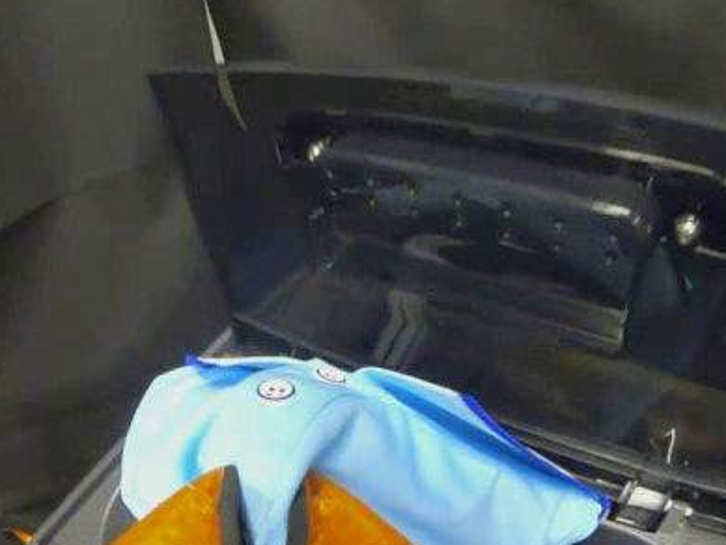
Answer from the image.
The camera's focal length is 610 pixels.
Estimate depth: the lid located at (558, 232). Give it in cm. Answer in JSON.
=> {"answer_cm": 20.2}
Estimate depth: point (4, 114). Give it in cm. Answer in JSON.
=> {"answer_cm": 61.2}
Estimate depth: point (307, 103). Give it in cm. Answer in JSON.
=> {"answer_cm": 22.8}
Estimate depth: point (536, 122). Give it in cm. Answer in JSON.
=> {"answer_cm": 18.5}
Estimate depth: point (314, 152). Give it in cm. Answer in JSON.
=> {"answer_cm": 24.1}
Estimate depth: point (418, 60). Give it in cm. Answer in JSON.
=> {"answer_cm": 71.4}
